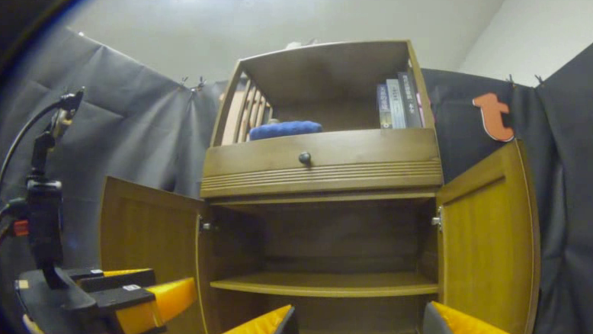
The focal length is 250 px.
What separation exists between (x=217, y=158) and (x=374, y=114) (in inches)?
25.86

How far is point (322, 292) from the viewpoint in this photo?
17.73 inches

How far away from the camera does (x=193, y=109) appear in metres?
1.150

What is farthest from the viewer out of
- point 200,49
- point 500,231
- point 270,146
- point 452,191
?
point 200,49

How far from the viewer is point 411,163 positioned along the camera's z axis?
0.478m

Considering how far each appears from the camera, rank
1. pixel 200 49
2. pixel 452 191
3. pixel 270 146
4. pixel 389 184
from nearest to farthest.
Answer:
pixel 452 191 → pixel 389 184 → pixel 270 146 → pixel 200 49

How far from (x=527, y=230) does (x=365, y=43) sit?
2.597 feet

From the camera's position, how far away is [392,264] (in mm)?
726

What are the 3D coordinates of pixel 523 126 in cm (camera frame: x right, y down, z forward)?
(103.6, -28.7, 79.0)

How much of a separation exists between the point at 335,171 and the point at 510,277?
1.311ft

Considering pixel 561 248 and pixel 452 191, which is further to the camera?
pixel 561 248

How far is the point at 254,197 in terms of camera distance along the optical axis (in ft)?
1.808

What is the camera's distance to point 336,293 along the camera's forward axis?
442 mm

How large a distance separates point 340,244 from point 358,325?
1.175 ft

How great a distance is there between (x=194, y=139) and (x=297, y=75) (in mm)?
563

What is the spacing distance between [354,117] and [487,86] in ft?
2.498

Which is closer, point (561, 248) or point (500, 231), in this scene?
point (500, 231)

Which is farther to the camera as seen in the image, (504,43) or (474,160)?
(504,43)

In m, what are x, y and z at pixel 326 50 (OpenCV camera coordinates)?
(0.076, -0.465, 0.773)

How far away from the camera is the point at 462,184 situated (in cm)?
30.4

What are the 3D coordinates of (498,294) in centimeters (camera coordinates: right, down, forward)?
(22.0, 15.7, 16.8)

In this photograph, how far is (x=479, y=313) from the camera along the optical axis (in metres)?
0.198

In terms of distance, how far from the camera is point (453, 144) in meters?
0.862
